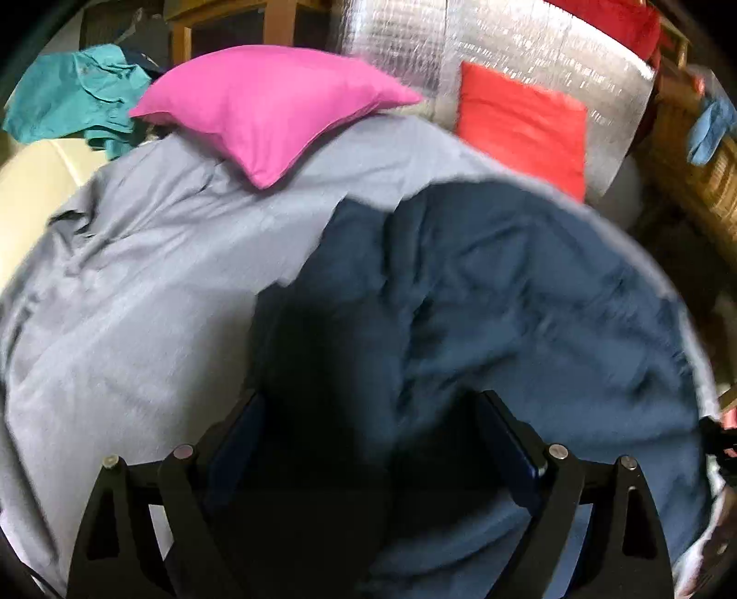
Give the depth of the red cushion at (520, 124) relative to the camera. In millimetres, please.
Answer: It's about 525 millimetres away.
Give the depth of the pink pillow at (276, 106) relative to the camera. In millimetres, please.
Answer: It's about 255 millimetres away.
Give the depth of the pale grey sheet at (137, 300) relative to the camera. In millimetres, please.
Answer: It's about 201 millimetres away.
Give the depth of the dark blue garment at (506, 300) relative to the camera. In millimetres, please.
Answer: It's about 152 millimetres away.
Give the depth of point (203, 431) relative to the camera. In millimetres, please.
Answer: It's about 146 millimetres away.
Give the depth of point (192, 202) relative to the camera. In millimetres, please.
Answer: It's about 317 millimetres away.
